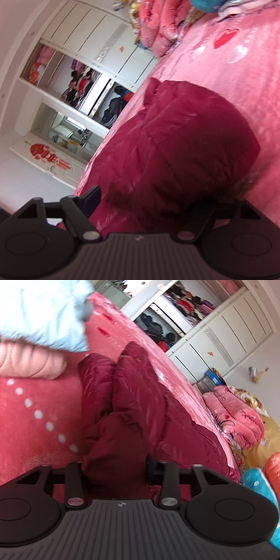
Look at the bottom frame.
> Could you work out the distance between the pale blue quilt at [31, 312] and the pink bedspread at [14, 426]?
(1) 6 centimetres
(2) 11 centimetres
2
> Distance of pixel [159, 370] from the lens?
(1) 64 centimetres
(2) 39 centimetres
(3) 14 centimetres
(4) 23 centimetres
1
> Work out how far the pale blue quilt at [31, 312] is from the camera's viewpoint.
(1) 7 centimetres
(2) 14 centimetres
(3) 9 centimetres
3
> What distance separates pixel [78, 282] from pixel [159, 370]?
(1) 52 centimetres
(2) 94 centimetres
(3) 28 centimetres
1
